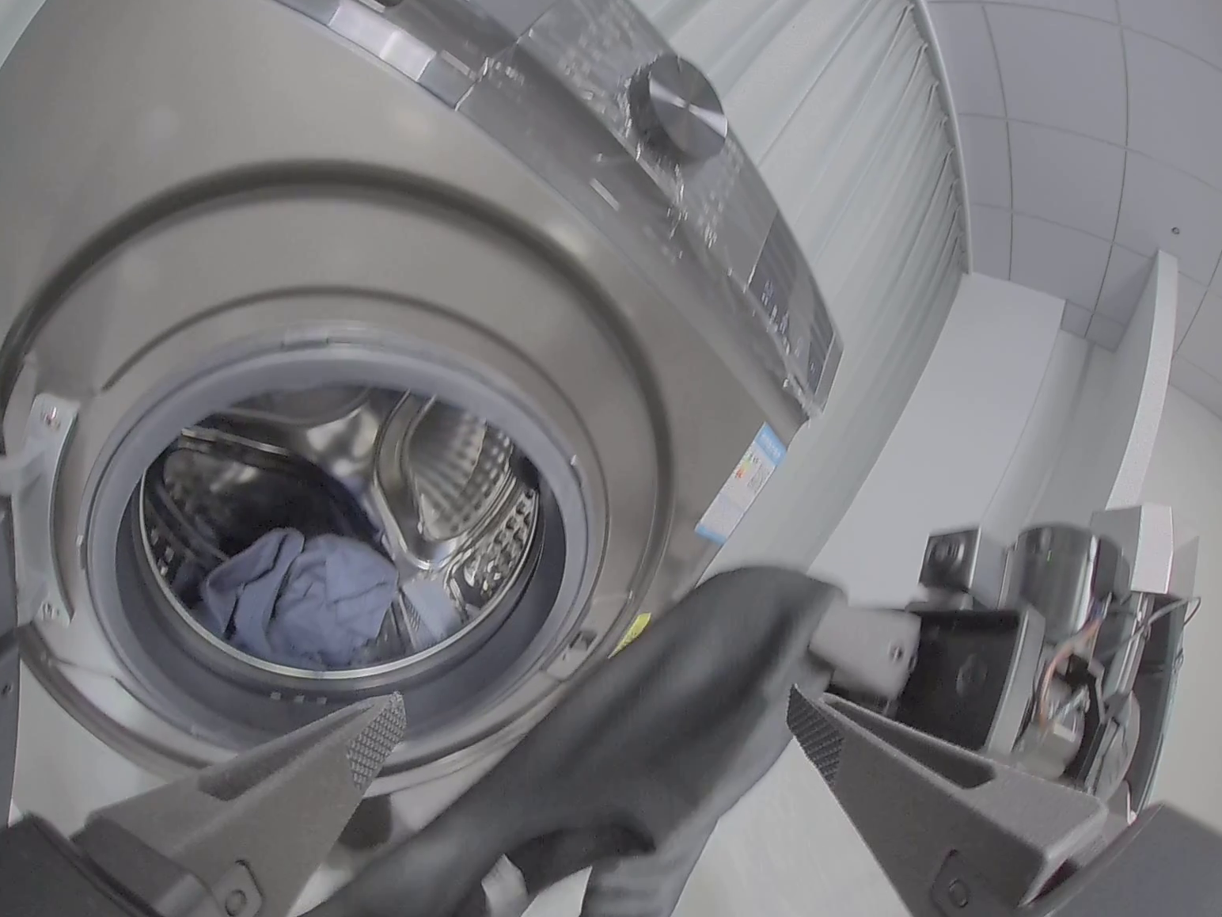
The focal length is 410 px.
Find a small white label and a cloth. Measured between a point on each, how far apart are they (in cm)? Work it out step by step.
Small white label: pixel (764, 452), depth ≈ 35.9 cm
Cloth: pixel (295, 600), depth ≈ 36.7 cm
Gap in the image plane ≈ 49.1 cm
Depth gap = 36.7 - 35.9 = 0.8 cm
Straight-line distance = √(gap in the image plane² + depth gap²) = √(49.1² + 0.8²) = 49.1 cm
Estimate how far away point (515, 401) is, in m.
0.214
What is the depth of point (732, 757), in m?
0.112
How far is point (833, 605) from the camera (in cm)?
12.2
